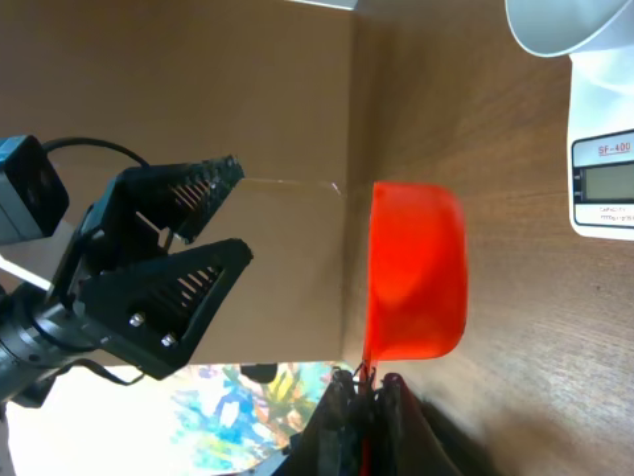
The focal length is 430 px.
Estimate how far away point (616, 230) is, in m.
0.258
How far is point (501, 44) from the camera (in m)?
0.408
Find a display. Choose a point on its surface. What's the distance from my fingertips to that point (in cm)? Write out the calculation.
Where the fingertips would meet: at (374, 394), depth ≈ 9.5 cm
Display: at (621, 183), depth ≈ 25.1 cm
Ahead = object depth - fingertip depth = 25.1 - 9.5 = 15.6 cm
Right of the fingertips ≈ 14.5 cm
Down from the fingertips ≈ -6.7 cm
Distance = √(ahead² + right² + down²) = √(15.6² + 14.5² + (-6.7)²) = 22.3 cm
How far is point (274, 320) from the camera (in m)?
0.975
